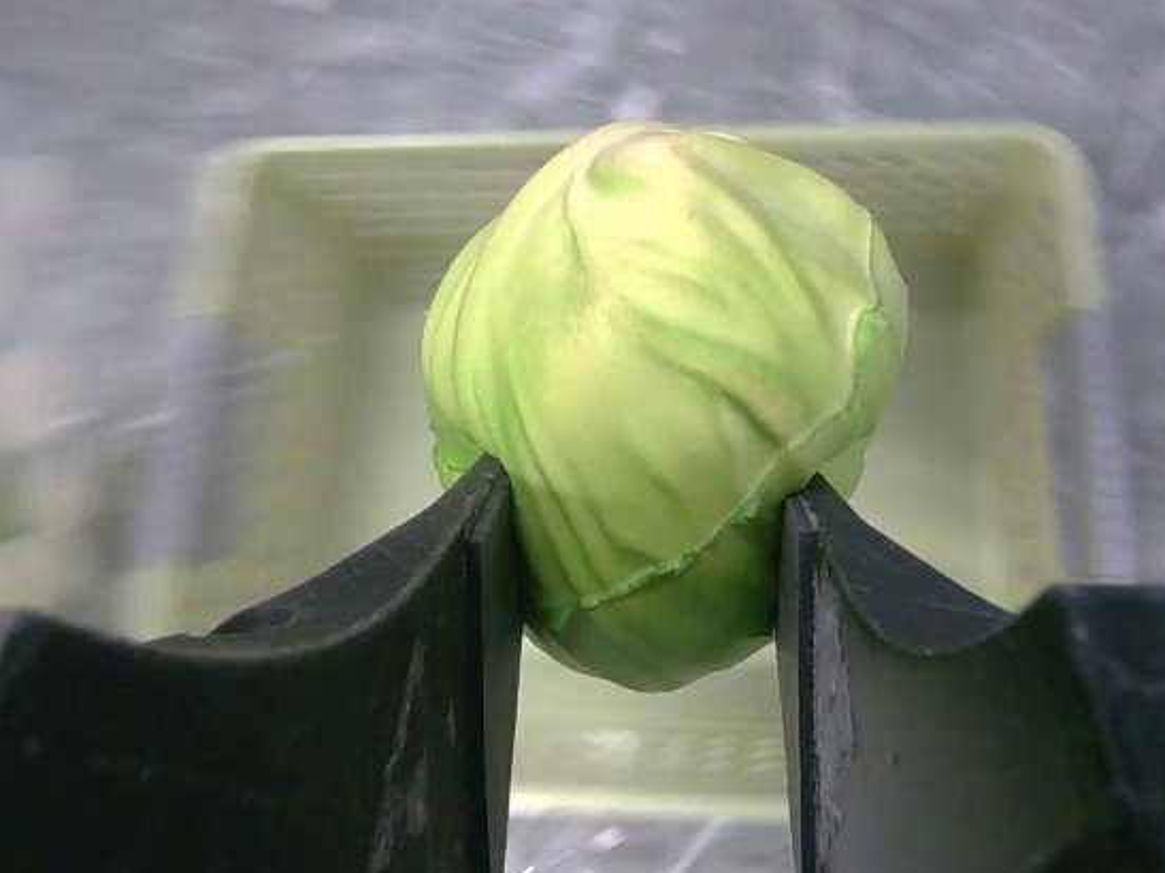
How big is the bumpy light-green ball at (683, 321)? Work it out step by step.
Physical size ≈ 7.7 cm
Opposite edges: (530, 589), (778, 159)
Size in the image = sqrt((778 - 530)^2 + (589 - 159)^2) = 496 px
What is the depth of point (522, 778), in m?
0.31
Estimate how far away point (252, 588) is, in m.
0.29
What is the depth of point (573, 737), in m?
0.31
